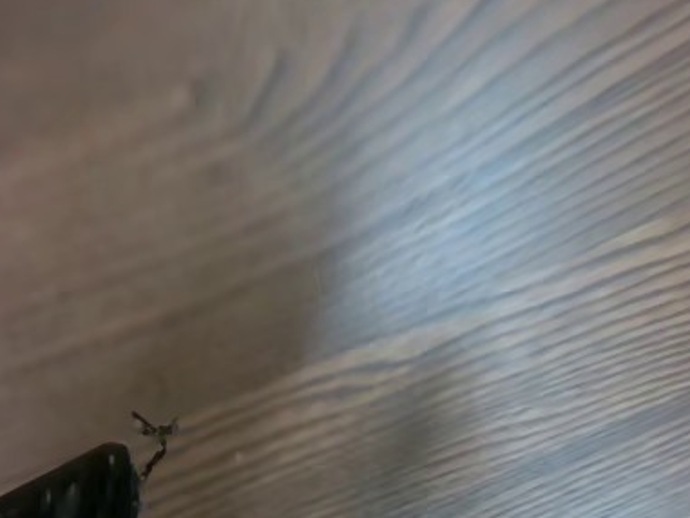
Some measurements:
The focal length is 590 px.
**Question:** please estimate depth for the point at 649,278
**Answer:** 0.235 meters

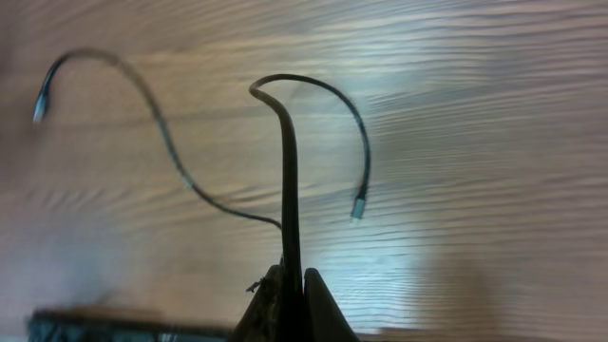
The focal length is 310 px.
**Question:** please estimate depth for the point at 515,176
**Answer:** 0.303 meters

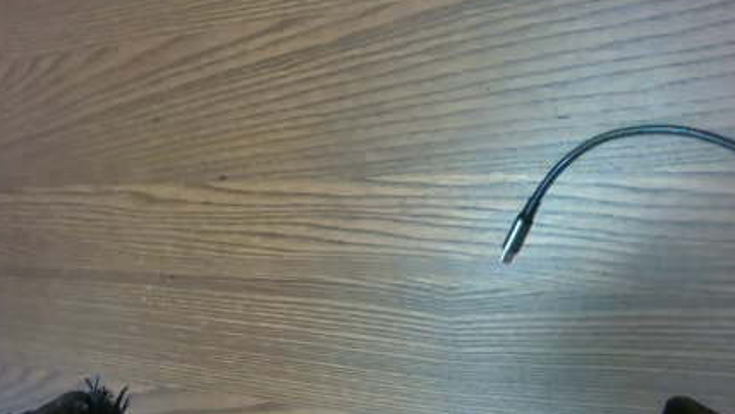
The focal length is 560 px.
**Question:** please estimate depth for the point at 383,270
**Answer:** 0.379 meters

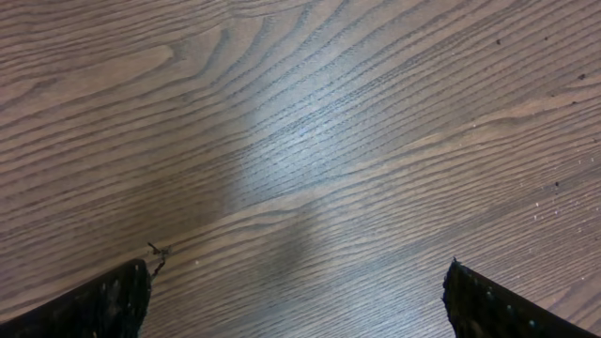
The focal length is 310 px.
**Question:** please estimate depth for the point at 277,29
**Answer:** 0.214 meters

